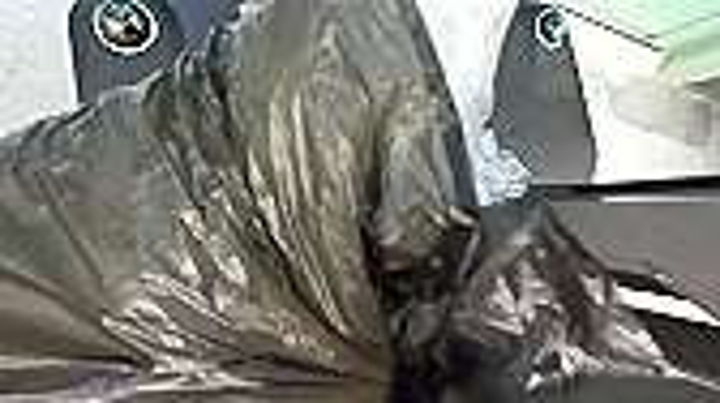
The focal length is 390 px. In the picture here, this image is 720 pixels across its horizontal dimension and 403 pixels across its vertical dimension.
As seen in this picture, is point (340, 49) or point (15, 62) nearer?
point (340, 49)

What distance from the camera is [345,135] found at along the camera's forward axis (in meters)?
0.126

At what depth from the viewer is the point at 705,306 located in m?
0.154

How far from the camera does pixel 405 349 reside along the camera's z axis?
0.127 metres

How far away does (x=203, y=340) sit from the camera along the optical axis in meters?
0.129

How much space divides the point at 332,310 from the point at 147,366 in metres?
0.066

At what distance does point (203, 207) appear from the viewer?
13.3 centimetres

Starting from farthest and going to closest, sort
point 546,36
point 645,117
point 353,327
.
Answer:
point 645,117, point 546,36, point 353,327

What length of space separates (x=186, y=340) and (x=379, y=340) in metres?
0.064

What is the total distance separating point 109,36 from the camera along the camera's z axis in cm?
37.1

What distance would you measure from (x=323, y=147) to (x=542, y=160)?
0.525 metres

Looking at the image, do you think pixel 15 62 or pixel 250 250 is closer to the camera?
pixel 250 250

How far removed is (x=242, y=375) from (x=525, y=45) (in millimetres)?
582

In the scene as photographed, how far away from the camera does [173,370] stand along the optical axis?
0.129 m

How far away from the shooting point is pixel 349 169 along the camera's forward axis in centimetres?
12.6

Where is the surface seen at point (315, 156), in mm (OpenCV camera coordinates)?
(-15, -15, 126)

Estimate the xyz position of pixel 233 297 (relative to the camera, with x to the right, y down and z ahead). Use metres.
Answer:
(-0.041, 0.031, 0.127)

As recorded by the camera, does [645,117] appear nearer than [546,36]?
No

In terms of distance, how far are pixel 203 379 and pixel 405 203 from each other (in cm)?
8.9

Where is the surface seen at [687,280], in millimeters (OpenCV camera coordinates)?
(130, 31, 153)

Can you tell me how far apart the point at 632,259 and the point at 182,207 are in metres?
0.186

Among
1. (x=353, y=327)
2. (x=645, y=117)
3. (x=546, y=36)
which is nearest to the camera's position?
(x=353, y=327)

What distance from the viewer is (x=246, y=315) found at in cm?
12.6
